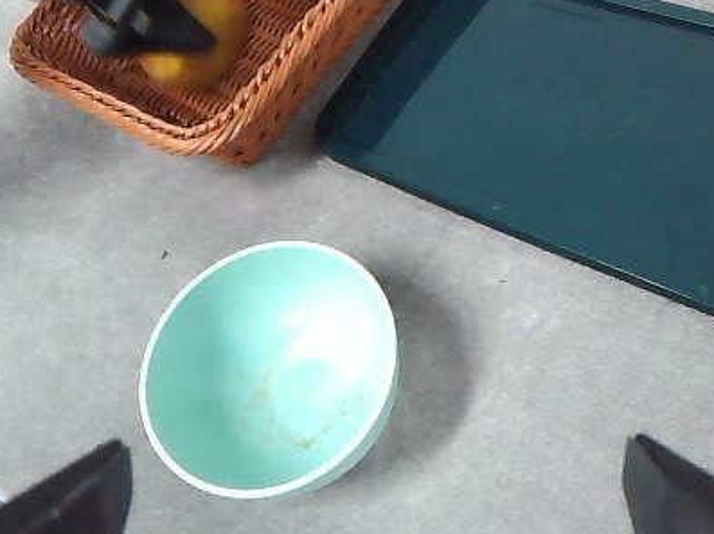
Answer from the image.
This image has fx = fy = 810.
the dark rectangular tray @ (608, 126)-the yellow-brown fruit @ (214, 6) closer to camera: The dark rectangular tray.
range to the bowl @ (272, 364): 41.4 centimeters.
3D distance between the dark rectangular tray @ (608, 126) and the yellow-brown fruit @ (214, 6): 24.4 centimeters.
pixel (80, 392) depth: 44.6 centimeters.
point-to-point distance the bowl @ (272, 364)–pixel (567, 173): 18.1 centimeters.
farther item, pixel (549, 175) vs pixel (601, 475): Pixel (549, 175).
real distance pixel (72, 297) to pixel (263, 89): 16.9 centimeters.
